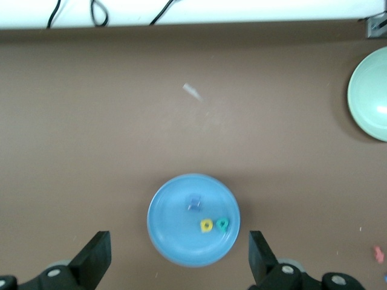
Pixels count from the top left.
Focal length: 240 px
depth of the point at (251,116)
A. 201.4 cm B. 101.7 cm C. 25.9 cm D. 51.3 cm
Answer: D.
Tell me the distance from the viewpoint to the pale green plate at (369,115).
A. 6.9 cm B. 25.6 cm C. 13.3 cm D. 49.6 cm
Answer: D.
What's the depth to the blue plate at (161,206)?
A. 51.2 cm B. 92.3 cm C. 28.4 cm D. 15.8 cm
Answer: A.
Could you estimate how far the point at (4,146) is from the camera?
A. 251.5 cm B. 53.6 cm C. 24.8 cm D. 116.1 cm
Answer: B.
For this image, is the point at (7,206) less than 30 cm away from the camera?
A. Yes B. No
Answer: B.
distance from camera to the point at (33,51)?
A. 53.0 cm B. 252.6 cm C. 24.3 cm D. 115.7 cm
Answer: A.
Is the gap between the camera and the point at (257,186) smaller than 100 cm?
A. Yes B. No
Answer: A.
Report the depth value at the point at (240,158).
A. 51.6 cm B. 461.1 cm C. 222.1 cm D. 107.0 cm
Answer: A.
